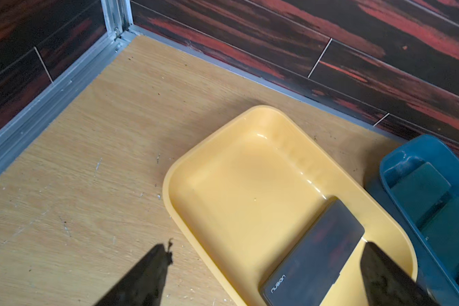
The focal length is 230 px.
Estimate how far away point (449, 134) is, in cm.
56.8
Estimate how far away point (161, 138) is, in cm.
40.6
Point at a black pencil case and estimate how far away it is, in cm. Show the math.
Location: (313, 265)
Opposite edges: (293, 248), (335, 281)
Apparent size = √((335 − 293)² + (281 − 248)²) = 53 px
True size ≈ 7.7 cm
Depth = focal length × true size / apparent size = 230 × 7.7 / 53 = 33.4 cm
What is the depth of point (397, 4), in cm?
38.1
